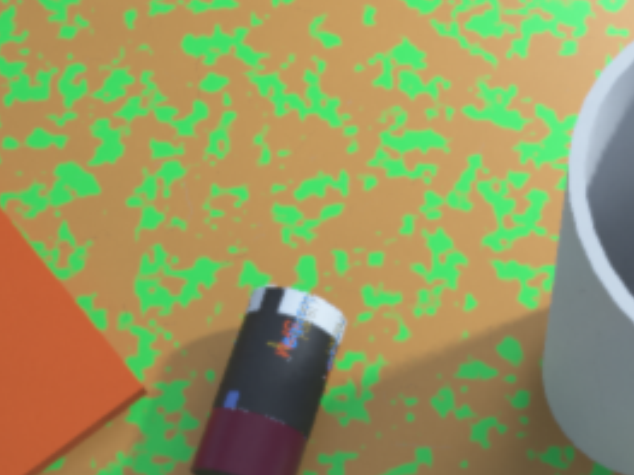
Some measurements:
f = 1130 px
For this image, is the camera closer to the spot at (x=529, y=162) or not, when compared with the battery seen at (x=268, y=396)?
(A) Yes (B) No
B
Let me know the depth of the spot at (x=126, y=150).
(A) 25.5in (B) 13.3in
B
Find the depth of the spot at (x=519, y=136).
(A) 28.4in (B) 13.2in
B
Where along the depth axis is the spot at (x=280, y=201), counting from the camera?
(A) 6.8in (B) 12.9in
B
